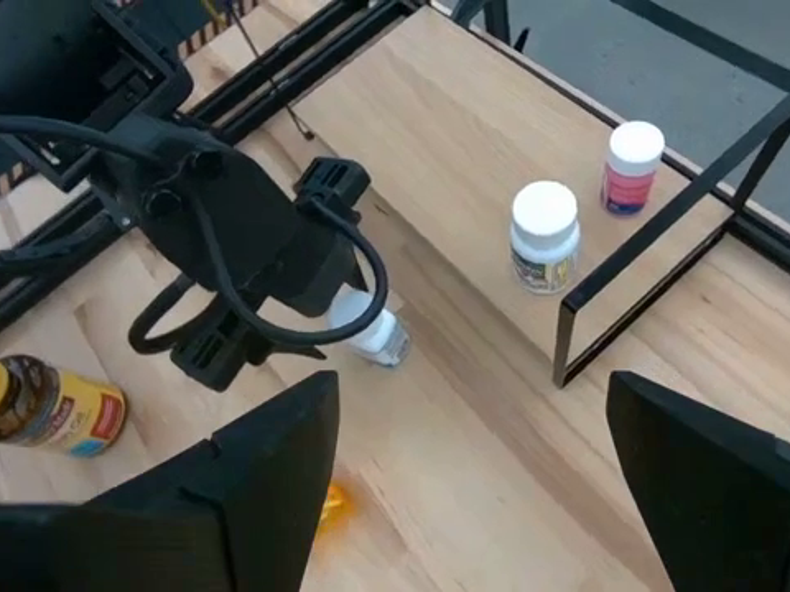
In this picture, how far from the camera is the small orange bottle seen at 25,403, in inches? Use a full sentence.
The depth of the small orange bottle seen at 25,403 is 16.6 inches.
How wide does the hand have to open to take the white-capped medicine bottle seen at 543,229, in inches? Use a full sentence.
The white-capped medicine bottle seen at 543,229 is approximately 1.9 inches in width.
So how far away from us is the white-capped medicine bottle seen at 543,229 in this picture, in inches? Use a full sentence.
The white-capped medicine bottle seen at 543,229 lies at roughly 14.1 inches from the camera.
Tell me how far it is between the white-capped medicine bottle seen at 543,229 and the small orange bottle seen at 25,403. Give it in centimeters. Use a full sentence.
In the real scene, the white-capped medicine bottle seen at 543,229 and the small orange bottle seen at 25,403 are separated by 42.4 centimeters, point to point.
